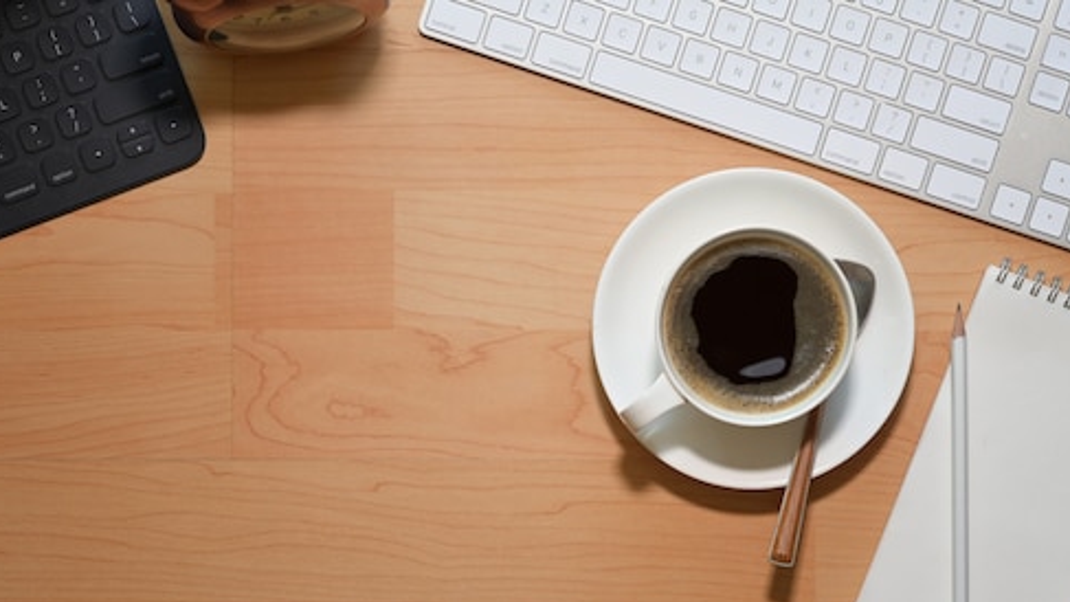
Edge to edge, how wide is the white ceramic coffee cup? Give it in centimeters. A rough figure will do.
About 8 centimetres across.

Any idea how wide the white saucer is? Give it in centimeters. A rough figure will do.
Around 13 centimetres, I'd say.

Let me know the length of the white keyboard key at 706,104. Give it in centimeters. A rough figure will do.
Maybe 9 centimetres.

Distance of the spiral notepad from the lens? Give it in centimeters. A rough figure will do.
Somewhere near 96 centimetres.

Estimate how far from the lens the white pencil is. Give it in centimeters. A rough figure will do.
Approximately 95 centimetres.

